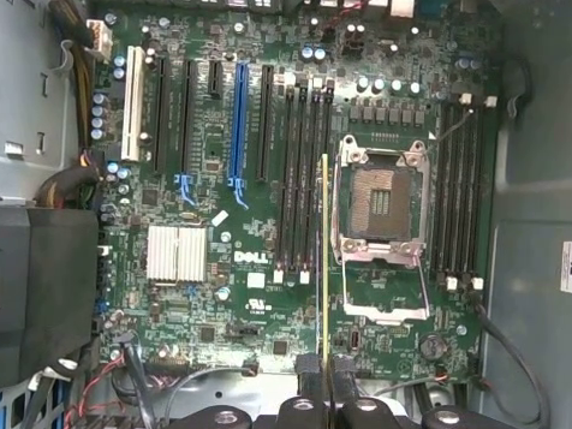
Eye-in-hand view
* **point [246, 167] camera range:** 38 cm.
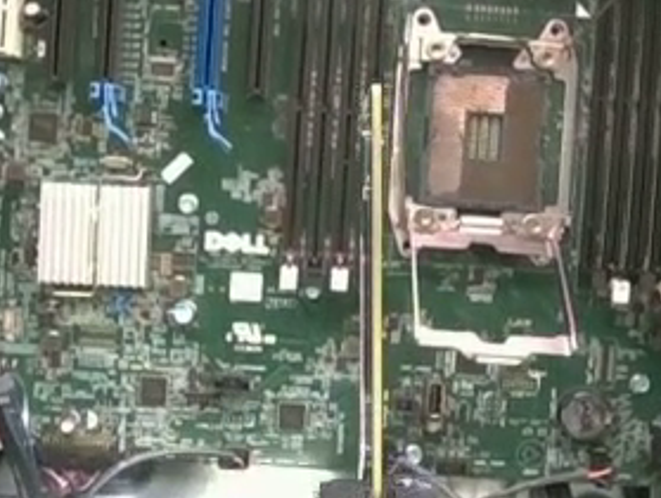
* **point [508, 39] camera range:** 38 cm.
